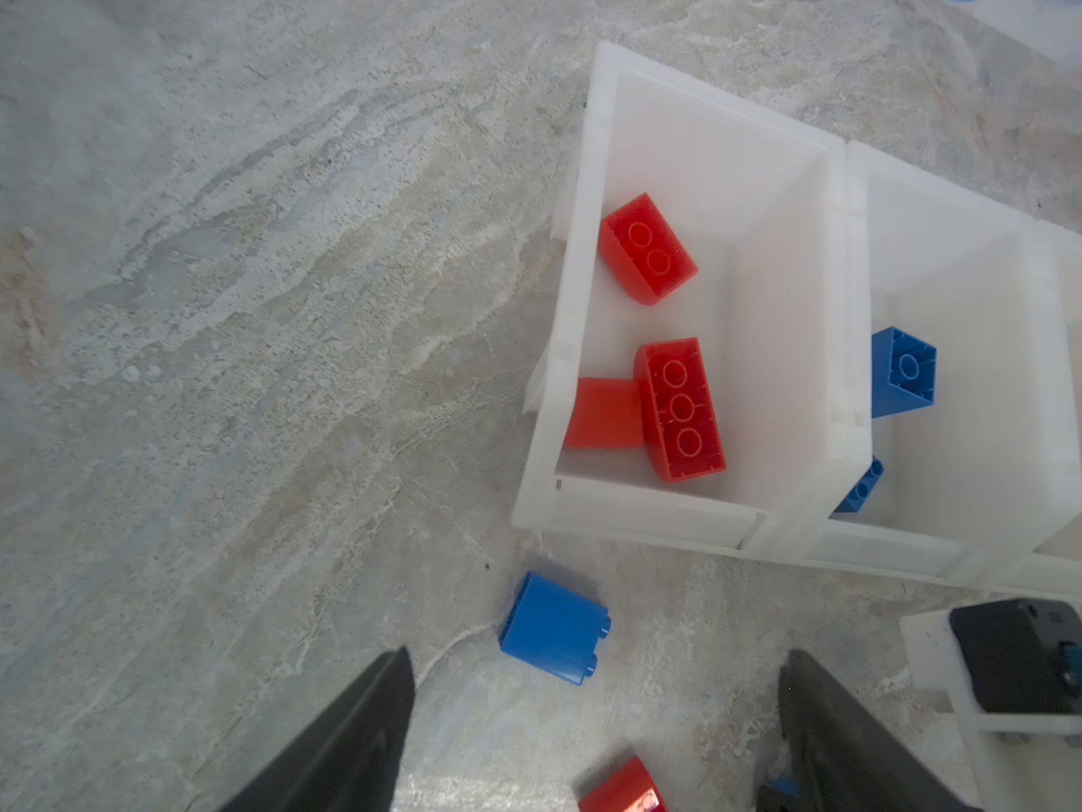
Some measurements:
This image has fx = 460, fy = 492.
how wide the blue lego near (557, 626) is?
Options: 9 millimeters | 19 millimeters | 82 millimeters | 39 millimeters

39 millimeters

The red lego near (643, 253): how wide?
Options: 71 millimeters | 38 millimeters | 20 millimeters | 10 millimeters

38 millimeters

how far away is the blue lego near (557, 626) from the camera in this shot
Options: 1718 millimeters | 403 millimeters | 195 millimeters | 832 millimeters

195 millimeters

Compute the depth of the red lego near (643, 253) in camera coordinates.
Options: 413 millimeters | 237 millimeters

237 millimeters

